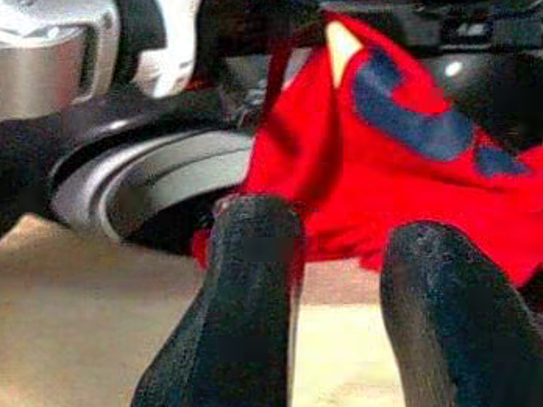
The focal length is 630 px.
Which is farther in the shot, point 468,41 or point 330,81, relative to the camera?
point 468,41

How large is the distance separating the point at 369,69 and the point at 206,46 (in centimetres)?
9.3

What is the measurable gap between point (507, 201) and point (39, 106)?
24.6 cm

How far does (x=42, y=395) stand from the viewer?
1.224 ft

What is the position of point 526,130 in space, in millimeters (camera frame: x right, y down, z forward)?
(222, -64, 537)

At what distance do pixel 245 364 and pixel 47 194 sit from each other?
0.537 metres

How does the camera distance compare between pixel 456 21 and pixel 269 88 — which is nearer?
pixel 269 88

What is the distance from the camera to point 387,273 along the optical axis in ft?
0.325

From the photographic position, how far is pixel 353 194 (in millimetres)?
374

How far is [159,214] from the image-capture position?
0.732m

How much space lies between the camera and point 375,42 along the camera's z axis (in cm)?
35.8

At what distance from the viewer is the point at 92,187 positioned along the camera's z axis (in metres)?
0.650

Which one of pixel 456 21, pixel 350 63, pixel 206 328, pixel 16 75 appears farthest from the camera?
pixel 456 21

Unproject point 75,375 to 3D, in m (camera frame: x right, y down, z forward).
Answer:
(-0.111, 0.097, 0.363)

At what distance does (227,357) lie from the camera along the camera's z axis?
0.065 metres

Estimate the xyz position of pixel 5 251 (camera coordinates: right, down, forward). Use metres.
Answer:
(-0.176, 0.032, 0.424)

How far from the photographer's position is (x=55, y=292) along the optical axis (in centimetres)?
37.7

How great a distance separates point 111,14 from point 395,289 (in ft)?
0.751

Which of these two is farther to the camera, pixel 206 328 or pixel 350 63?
pixel 350 63

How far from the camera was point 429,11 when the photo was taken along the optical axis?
22.59 inches

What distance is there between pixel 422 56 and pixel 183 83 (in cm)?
33.0

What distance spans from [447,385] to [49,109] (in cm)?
25.3

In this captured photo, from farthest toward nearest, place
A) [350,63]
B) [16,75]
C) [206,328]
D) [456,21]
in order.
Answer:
[456,21] → [350,63] → [16,75] → [206,328]
